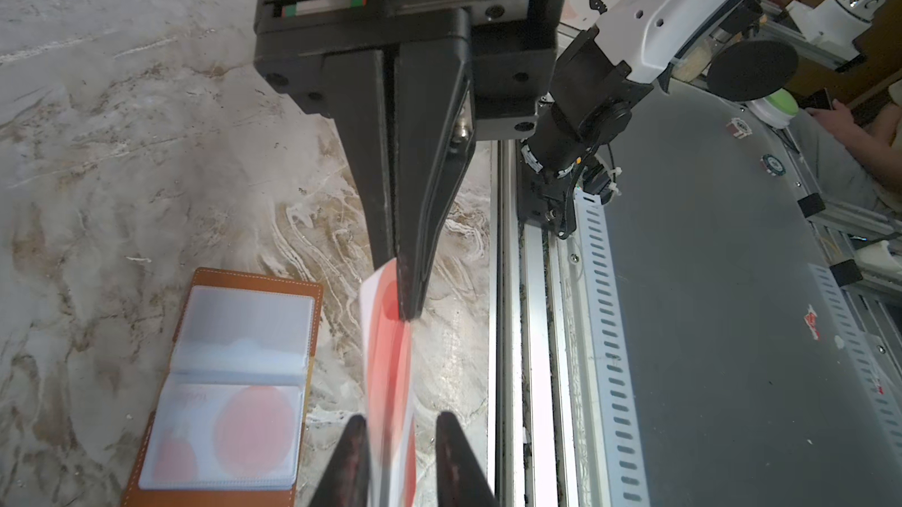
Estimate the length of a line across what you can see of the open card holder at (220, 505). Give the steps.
Real span ≈ 9.8 cm
Edges: (160, 394), (304, 413)
Span in the image = √((304 - 160)² + (413 - 394)²) = 145 px
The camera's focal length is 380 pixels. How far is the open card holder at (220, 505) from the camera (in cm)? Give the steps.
Depth = focal length · real span / span in the image = 380 · 9.8 / 145 = 25.7 cm
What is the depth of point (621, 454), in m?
0.34
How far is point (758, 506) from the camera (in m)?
0.35
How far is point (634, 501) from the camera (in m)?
0.32
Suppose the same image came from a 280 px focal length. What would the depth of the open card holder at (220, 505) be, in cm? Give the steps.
Depth = focal length · real span / span in the image = 280 · 9.8 / 145 = 18.9 cm
